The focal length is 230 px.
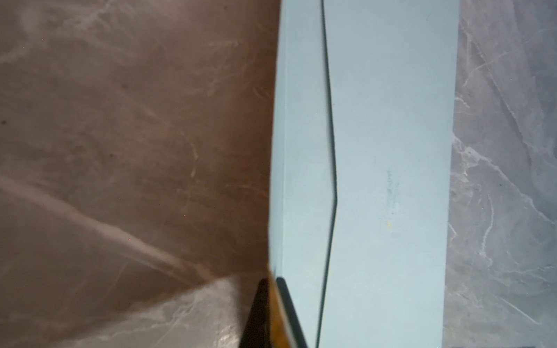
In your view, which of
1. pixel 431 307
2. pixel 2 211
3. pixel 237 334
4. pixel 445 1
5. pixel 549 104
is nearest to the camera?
pixel 2 211

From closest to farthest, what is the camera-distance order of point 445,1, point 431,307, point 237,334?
point 237,334, point 445,1, point 431,307

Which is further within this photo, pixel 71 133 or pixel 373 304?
pixel 373 304

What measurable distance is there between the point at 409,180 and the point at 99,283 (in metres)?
0.155

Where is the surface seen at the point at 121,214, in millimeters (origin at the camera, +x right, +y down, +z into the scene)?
(-60, 14, 89)

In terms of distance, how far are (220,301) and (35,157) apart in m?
0.086

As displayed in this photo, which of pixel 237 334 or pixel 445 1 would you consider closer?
pixel 237 334

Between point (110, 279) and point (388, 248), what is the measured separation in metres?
0.134

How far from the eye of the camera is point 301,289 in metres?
0.120

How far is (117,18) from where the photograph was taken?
0.081 metres

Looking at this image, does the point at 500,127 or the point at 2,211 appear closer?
the point at 2,211

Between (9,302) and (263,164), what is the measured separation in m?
0.099

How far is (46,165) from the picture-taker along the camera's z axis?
7.9cm

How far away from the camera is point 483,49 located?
150 millimetres

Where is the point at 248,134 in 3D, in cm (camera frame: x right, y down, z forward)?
(-1.4, -1.7, 10.2)

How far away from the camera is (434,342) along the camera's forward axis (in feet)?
0.523

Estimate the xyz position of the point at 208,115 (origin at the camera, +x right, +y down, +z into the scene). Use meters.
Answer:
(-0.029, -0.023, 0.096)

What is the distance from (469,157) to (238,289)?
16.1 cm

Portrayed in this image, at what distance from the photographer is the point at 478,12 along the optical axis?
0.145 meters

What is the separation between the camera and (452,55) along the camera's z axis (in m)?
0.141

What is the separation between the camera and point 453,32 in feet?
0.456

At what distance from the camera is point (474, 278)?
0.169 metres

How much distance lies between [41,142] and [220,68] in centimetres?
6.7
